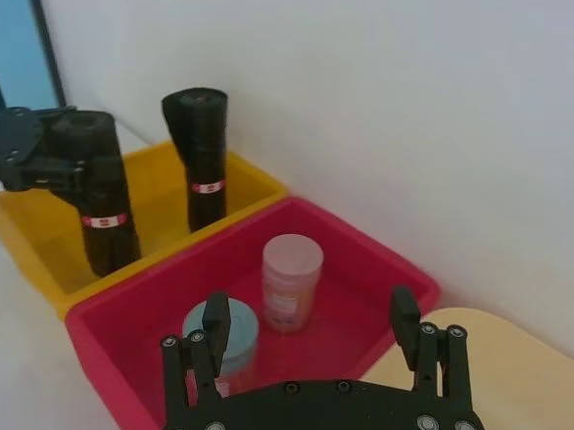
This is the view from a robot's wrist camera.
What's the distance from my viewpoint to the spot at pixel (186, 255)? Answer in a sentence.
In camera coordinates, the spot at pixel (186, 255) has a depth of 324 millimetres.
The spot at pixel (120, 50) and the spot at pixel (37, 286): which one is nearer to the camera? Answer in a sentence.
Comparing how far the spot at pixel (120, 50) and the spot at pixel (37, 286) are from the camera, the nearer is the spot at pixel (37, 286).
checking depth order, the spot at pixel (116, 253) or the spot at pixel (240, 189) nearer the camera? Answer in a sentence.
Of the spot at pixel (240, 189) and the spot at pixel (116, 253), the one nearer the lens is the spot at pixel (116, 253).
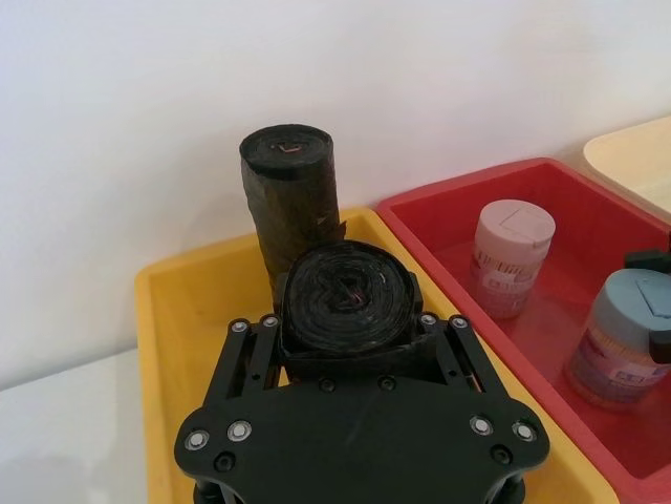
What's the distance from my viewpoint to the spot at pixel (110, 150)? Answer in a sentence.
In camera coordinates, the spot at pixel (110, 150) has a depth of 240 millimetres.
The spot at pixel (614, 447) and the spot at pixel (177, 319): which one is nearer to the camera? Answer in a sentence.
Comparing how far the spot at pixel (614, 447) and the spot at pixel (177, 319) are from the camera, the nearer is the spot at pixel (614, 447).
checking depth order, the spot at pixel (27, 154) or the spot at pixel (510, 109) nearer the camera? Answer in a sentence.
Of the spot at pixel (510, 109) and the spot at pixel (27, 154), the one nearer the lens is the spot at pixel (27, 154).
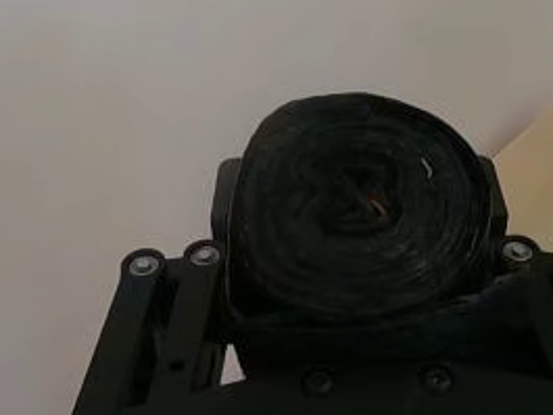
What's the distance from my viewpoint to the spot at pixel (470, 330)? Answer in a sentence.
In camera coordinates, the spot at pixel (470, 330) has a depth of 146 millimetres.
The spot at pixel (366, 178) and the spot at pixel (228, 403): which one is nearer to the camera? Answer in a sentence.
Comparing how far the spot at pixel (366, 178) and the spot at pixel (228, 403) are from the camera, the nearer is the spot at pixel (228, 403).
